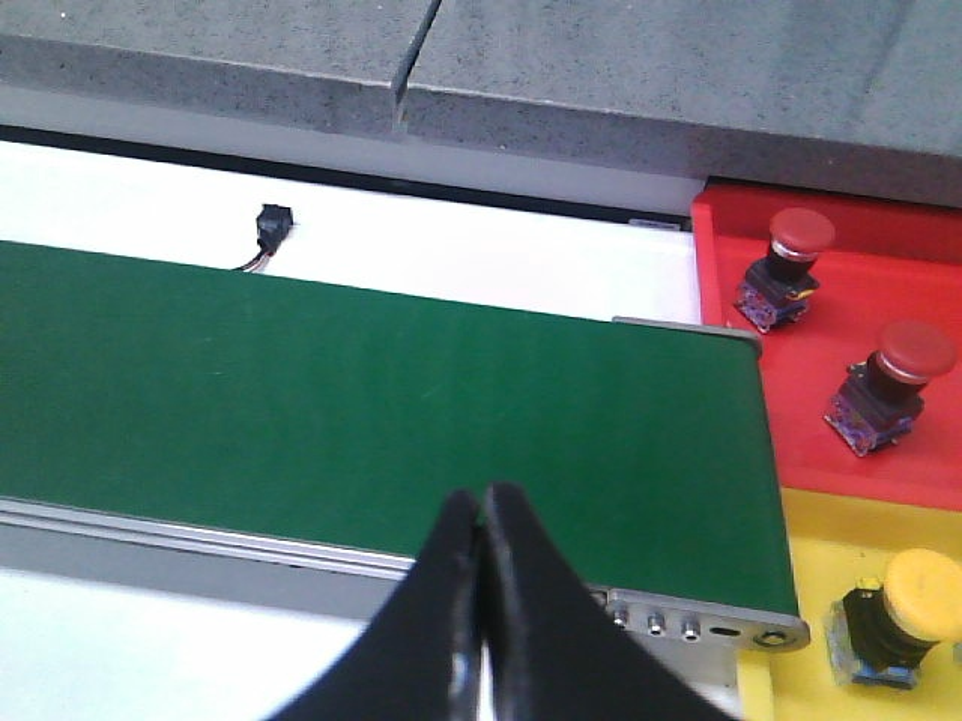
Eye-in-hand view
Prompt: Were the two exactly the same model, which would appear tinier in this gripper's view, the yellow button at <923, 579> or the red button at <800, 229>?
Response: The red button

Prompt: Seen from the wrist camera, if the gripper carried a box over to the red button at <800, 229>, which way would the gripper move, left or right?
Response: Right

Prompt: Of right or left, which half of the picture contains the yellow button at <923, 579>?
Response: Right

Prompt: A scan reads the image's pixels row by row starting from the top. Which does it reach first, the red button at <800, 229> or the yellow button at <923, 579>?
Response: The red button

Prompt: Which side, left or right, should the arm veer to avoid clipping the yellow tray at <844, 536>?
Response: Left

